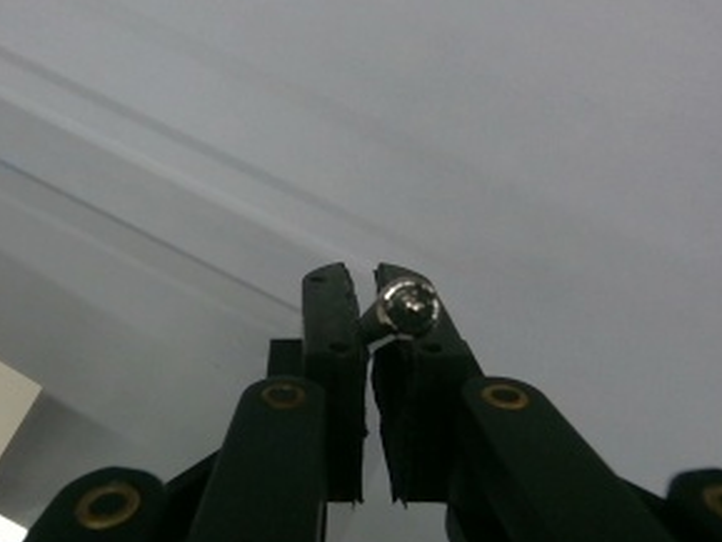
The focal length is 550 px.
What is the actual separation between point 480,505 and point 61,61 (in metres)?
0.178

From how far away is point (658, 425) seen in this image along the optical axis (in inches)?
6.07

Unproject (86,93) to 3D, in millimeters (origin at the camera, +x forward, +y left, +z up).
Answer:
(166, 87, 57)

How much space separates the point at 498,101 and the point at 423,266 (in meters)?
0.063

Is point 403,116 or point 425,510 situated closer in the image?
point 425,510

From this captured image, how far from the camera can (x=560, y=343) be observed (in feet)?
0.519

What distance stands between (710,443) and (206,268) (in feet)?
0.481

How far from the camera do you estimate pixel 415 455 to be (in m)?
0.081

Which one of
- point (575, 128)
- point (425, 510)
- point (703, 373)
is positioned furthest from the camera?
point (575, 128)

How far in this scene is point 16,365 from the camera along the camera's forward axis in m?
0.139

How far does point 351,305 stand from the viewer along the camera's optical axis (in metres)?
0.093

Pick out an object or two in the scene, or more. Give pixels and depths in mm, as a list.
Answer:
- small cross-head screw (405, 305): 87 mm

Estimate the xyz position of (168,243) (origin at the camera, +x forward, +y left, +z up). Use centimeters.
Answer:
(15.4, 5.6, 0.8)

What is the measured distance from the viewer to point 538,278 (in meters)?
0.164

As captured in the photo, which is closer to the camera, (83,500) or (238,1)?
(83,500)

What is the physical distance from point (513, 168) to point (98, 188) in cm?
12.7

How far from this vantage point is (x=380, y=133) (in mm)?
172

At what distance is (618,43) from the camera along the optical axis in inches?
7.62
